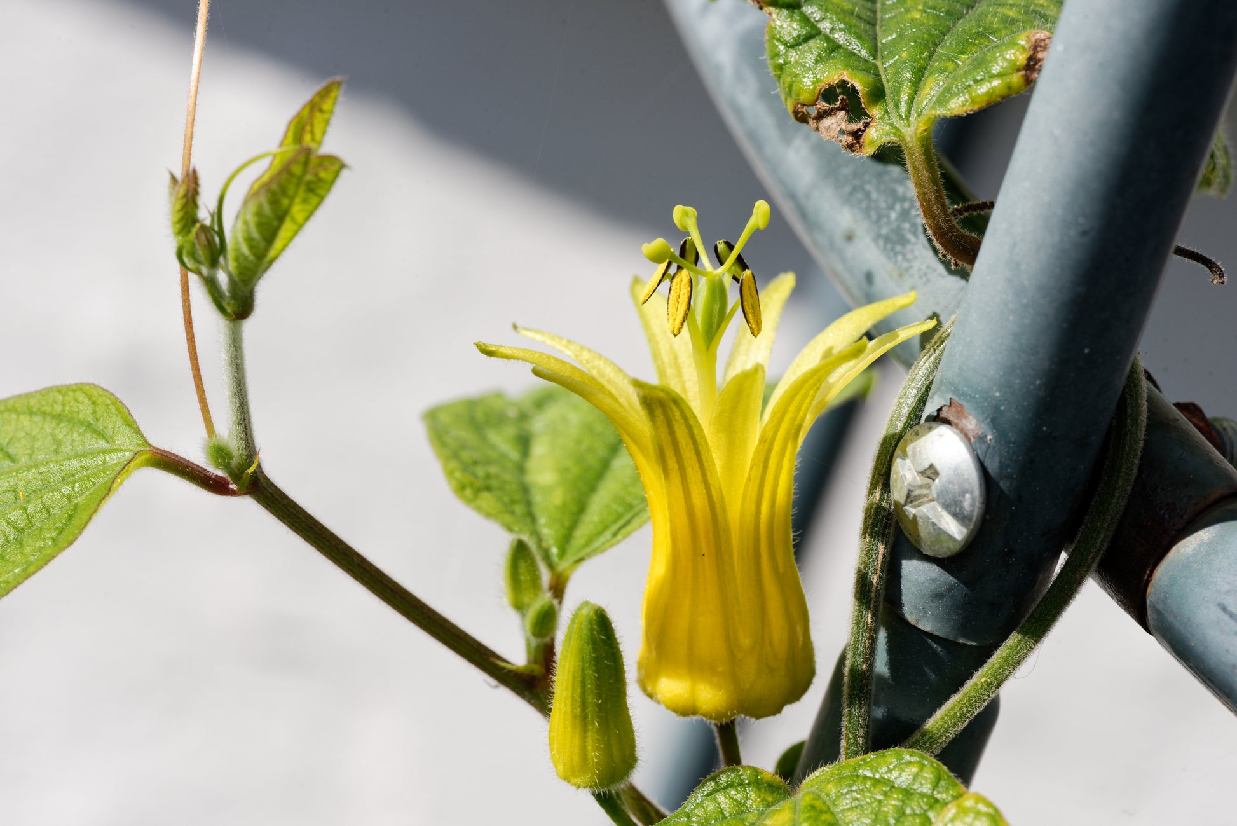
Input: depth from camera for the passiflora flower at (719,468)
Measure in cm. A rough figure will do. Format: JSON
Output: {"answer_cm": 14}
Input: Does the spot at (705,24) lie beyond 10 centimetres of the camera? Format: JSON
Output: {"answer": true}
Input: Estimate, in the real 3D scene, the distance from the green vine stem at (878,550) to the bolt at (937,489). Measure in cm. A rough figure will do. Format: JSON
Output: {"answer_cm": 1}
Input: The green vine stem at (878,550) — depth (cm)? A rough figure will do. Format: JSON
Output: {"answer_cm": 13}
Input: What distance separates the yellow petal at (688,573) from the camera (cm)? A rough figure will do. Format: JSON
Output: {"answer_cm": 14}
Input: Compute the depth of the bolt in camera coordinates. Measure in cm. A rough figure will do. Format: JSON
Output: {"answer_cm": 12}
Input: Guess how far the spot at (1098,83) is from the lens. Measure in cm. A rough figure will do. Format: JSON
Output: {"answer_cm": 10}
